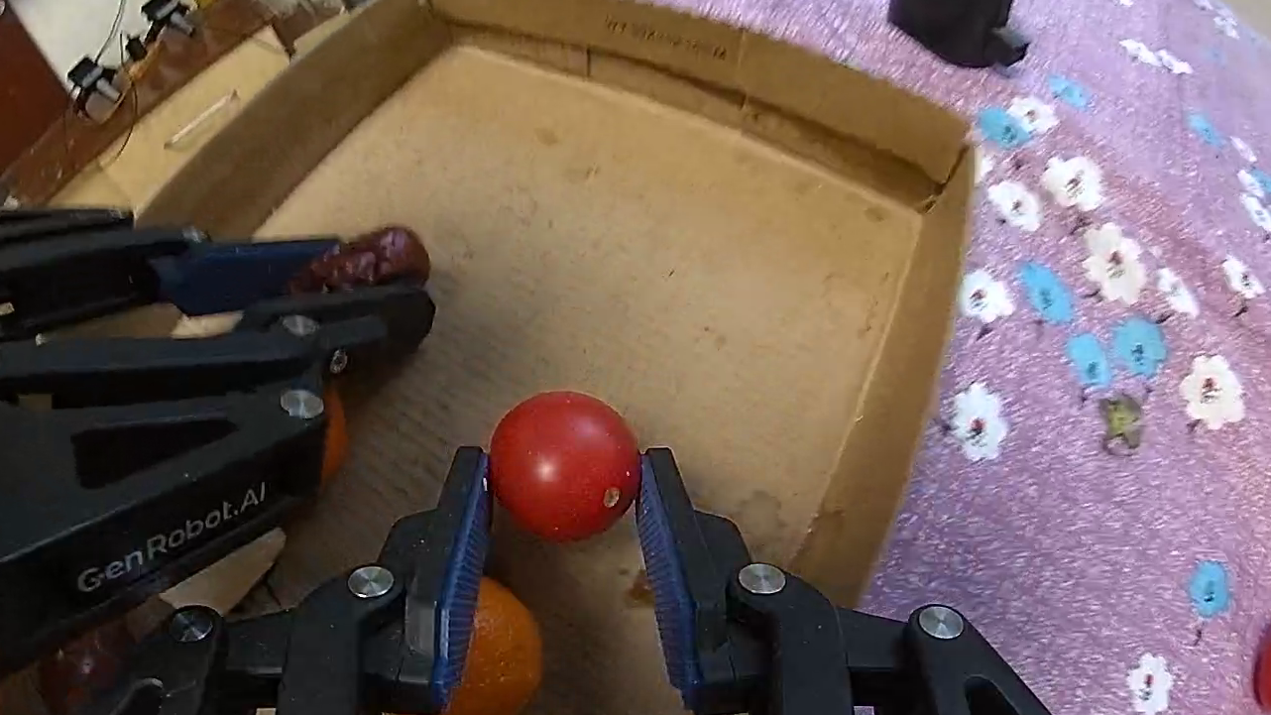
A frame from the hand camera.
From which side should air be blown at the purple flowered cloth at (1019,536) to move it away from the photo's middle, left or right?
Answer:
left
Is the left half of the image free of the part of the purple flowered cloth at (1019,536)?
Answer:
yes
